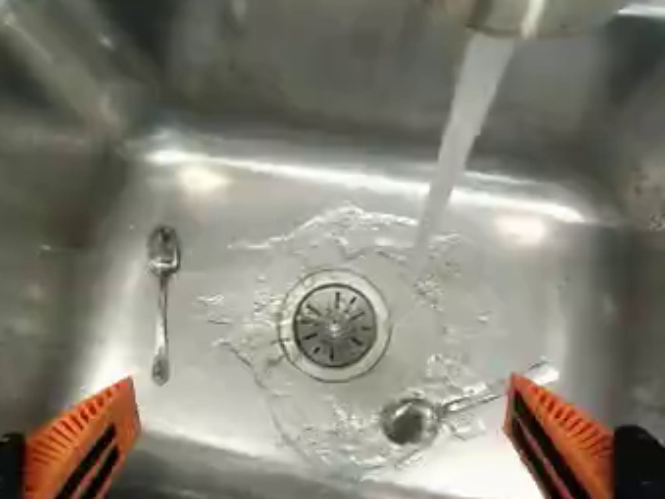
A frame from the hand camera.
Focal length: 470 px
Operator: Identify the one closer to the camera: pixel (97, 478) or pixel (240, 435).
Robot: pixel (97, 478)
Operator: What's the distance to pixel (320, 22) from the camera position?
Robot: around 342 millimeters
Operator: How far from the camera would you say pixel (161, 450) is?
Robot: around 443 millimeters
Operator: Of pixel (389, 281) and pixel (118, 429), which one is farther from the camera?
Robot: pixel (389, 281)
